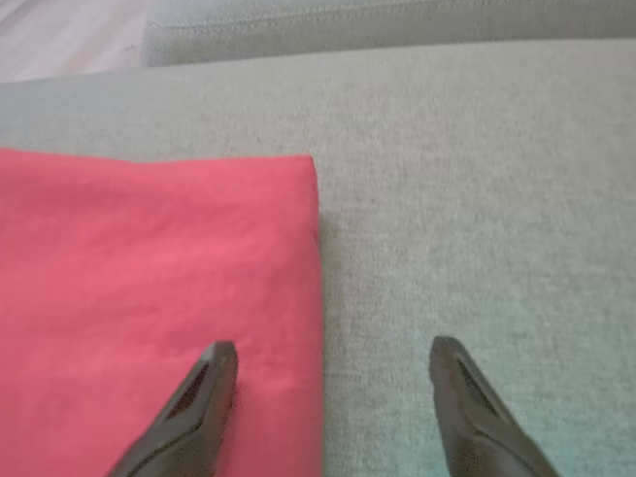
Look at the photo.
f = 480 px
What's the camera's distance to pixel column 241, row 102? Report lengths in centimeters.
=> Around 25.9 cm.
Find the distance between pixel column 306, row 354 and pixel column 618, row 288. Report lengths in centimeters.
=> 9.9 cm
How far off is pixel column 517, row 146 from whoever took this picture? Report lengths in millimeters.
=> Maybe 200 mm.
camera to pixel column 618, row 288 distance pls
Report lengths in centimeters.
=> Roughly 14.3 cm from the viewpoint.
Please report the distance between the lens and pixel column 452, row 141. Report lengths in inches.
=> Roughly 8.1 in from the viewpoint.
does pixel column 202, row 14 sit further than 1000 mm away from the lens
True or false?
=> False.
